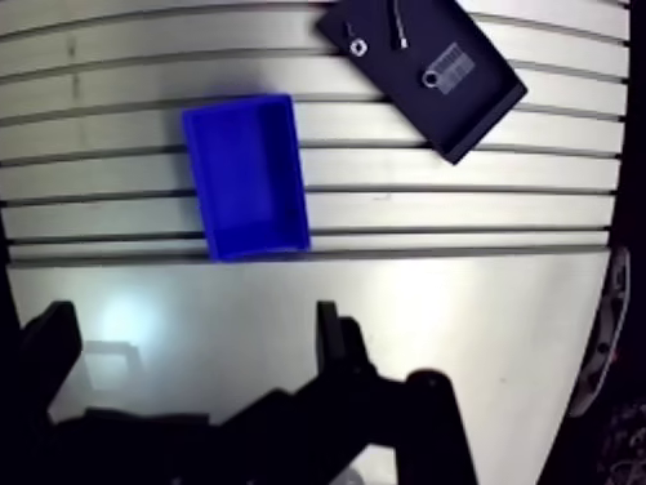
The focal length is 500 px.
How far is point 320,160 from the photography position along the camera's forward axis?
53.4 cm

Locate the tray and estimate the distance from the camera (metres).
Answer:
[462,111], 0.522 metres

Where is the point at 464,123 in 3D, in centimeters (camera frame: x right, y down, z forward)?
(16.0, -13.3, 52.7)

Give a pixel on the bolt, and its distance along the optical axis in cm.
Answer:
[399,25], 47.7 cm

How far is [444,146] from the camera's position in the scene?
1.751 feet

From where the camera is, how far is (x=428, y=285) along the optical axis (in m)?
0.59

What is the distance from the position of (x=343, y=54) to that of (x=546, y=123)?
256mm

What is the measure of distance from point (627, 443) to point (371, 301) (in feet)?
6.91

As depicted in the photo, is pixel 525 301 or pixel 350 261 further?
pixel 525 301

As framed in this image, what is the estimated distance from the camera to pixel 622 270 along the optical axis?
605 millimetres

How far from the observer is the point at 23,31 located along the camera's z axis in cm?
44.5

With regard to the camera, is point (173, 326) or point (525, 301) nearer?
point (173, 326)

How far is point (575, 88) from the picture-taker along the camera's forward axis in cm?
53.0

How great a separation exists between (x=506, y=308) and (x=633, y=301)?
1627 mm

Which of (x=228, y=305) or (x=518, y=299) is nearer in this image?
(x=228, y=305)

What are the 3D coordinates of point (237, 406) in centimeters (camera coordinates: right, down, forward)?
(-11.2, 22.0, 62.8)

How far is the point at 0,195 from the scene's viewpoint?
501mm

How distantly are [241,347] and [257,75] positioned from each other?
1.057 feet

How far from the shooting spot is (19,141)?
48.5cm
